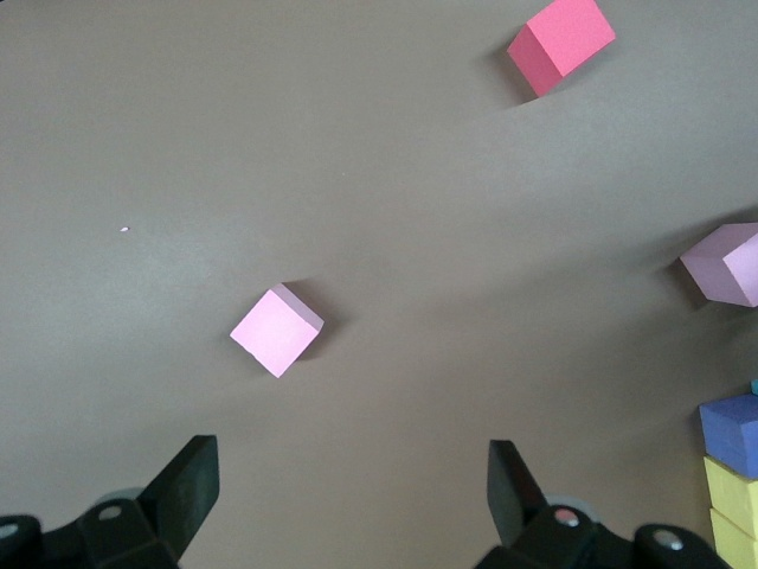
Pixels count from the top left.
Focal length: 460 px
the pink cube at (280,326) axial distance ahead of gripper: 27 cm
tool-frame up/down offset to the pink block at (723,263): Up: 6 cm
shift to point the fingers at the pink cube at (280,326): Left: 9 cm; up: 0 cm
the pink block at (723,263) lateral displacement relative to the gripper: Right: 34 cm
